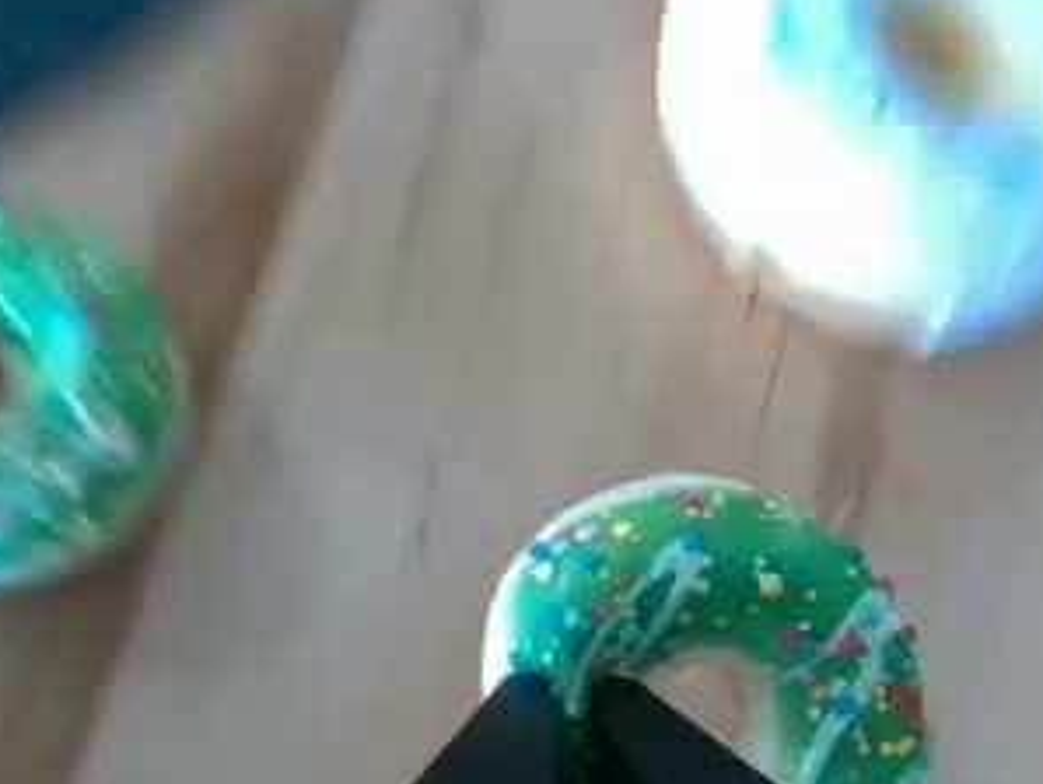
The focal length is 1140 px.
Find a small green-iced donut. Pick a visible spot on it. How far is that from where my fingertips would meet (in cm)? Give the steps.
Where the fingertips would meet: pixel (593, 741), depth ≈ 11.0 cm
Small green-iced donut: pixel (740, 645), depth ≈ 11.4 cm
Ahead = object depth - fingertip depth = 11.4 - 11.0 = 0.4 cm
Right of the fingertips ≈ 1.5 cm
Down from the fingertips ≈ -0.9 cm
Straight-line distance = √(ahead² + right² + down²) = √(0.4² + 1.5² + (-0.9)²) = 1.8 cm
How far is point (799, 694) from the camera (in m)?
0.11
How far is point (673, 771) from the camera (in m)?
0.08
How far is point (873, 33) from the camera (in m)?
0.17
